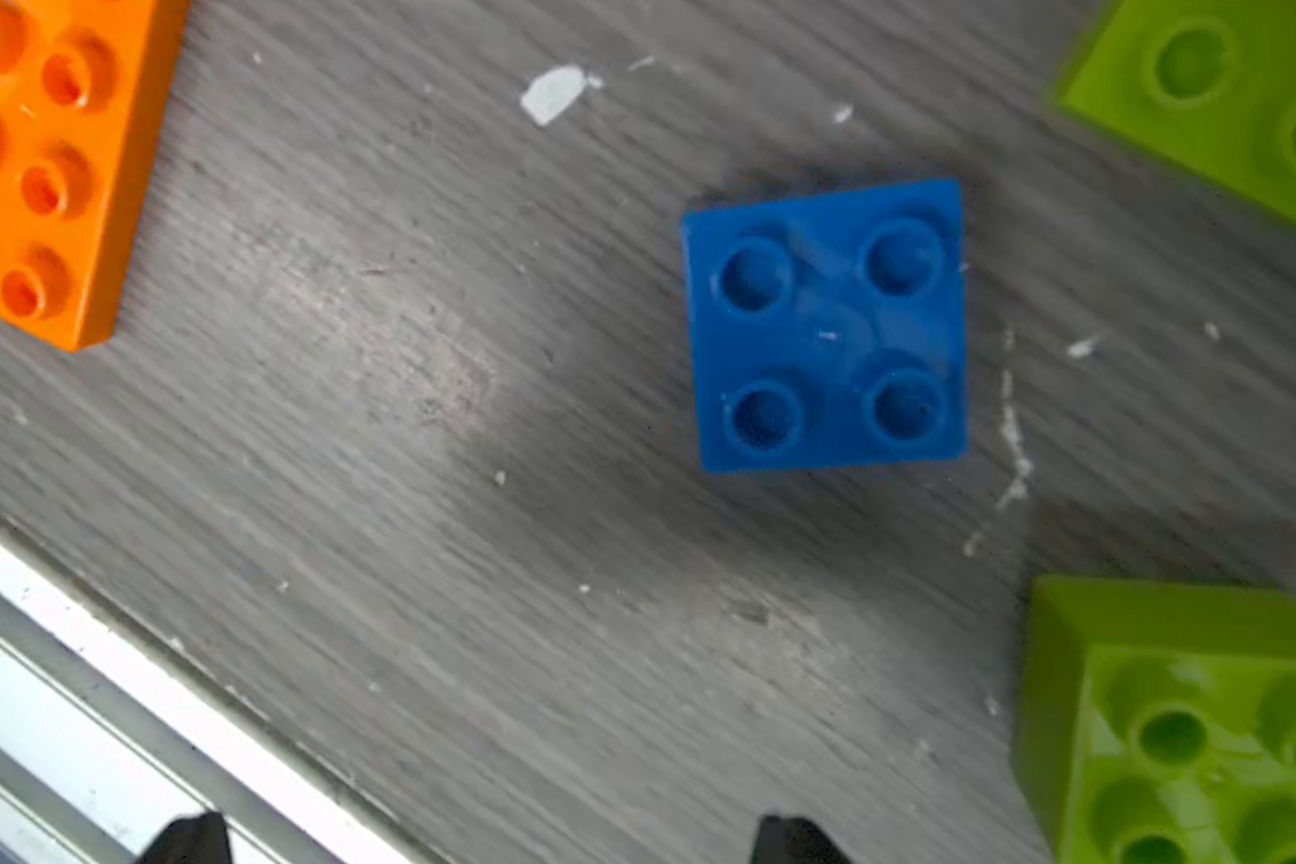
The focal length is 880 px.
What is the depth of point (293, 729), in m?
0.159
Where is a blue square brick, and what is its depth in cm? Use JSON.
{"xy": [823, 323], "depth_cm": 10.4}
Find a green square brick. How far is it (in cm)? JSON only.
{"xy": [1205, 736], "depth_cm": 10.0}
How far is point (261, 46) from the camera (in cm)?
13.1
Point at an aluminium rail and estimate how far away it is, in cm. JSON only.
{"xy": [60, 601], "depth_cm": 16.3}
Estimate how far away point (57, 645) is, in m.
0.165
